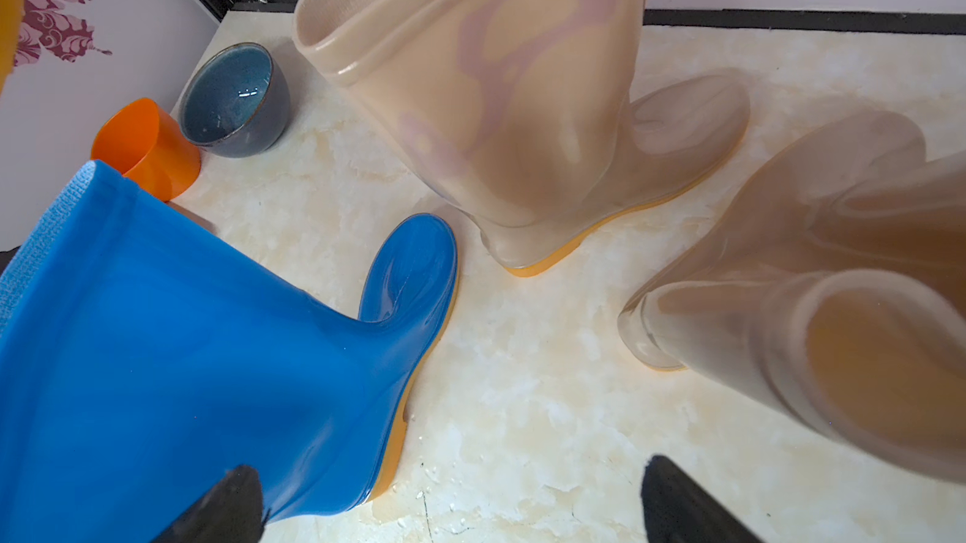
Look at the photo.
### Would you mind estimating how wide the grey-blue bowl is (millimetres)? Roughly is fine.
141 mm

### Where along the depth axis is the beige boot at <468, 19>, counting from the camera (millimetres)? Roughly is fine.
169 mm

